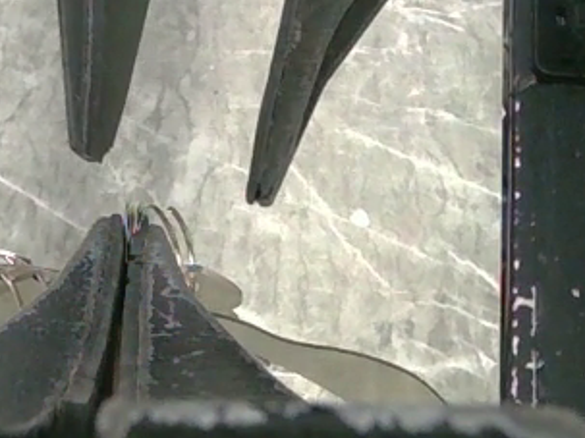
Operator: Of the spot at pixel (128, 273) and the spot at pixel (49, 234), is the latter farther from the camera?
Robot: yes
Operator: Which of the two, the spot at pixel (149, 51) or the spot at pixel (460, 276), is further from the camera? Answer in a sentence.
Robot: The farther one is the spot at pixel (149, 51).
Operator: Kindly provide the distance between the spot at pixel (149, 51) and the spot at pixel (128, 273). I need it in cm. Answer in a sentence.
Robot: The distance is about 43.9 centimeters.
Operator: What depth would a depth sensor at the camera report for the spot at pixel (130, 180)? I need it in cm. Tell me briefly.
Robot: Estimated at 48.5 centimeters.
